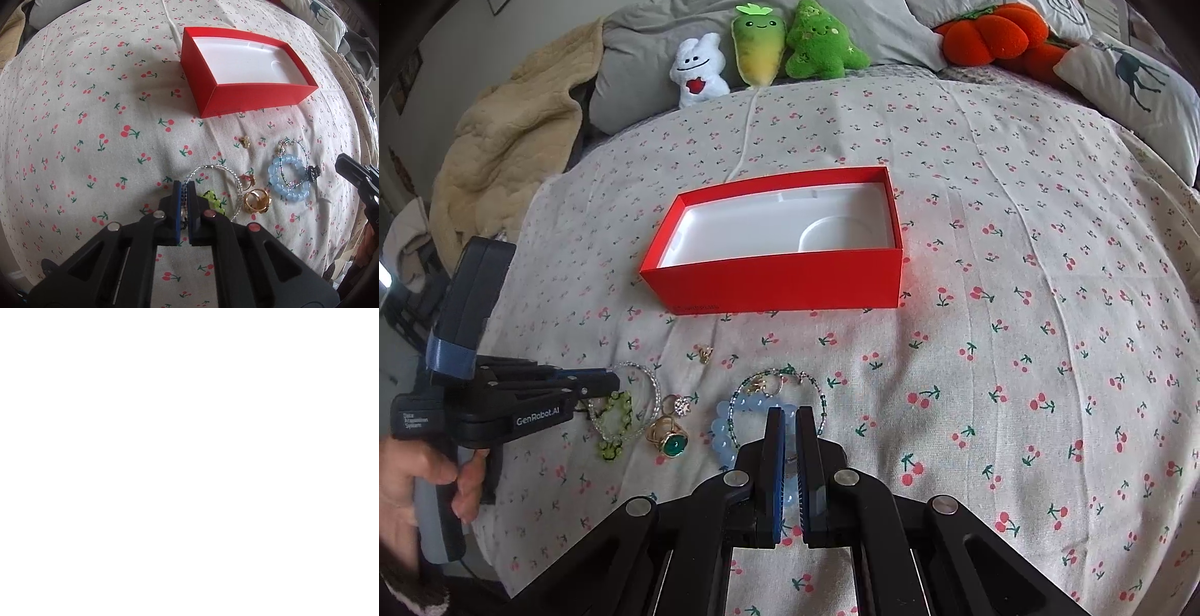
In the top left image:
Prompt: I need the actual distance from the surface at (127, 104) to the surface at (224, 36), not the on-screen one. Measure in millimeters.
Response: 143mm

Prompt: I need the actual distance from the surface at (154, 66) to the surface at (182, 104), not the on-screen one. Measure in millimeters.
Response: 64mm

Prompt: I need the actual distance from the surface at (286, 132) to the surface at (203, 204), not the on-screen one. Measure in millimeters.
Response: 153mm

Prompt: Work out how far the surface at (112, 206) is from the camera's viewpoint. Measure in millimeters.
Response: 115mm

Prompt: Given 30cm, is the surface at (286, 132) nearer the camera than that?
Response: yep

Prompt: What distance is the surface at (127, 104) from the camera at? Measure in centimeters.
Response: 13.9cm

